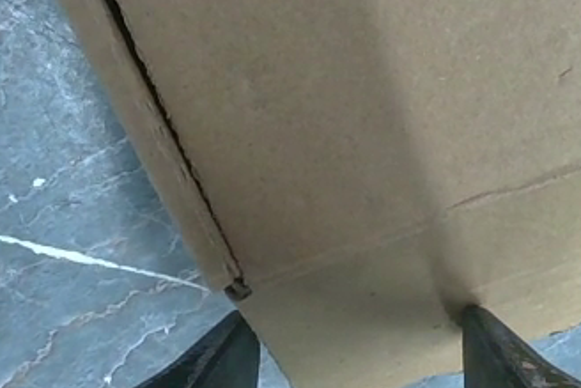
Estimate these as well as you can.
If I wanted my jaws lined up with the cardboard near (x=542, y=66), how far would I slide sideways? Roughly is fine.
Answer: Right: 0.03 m.
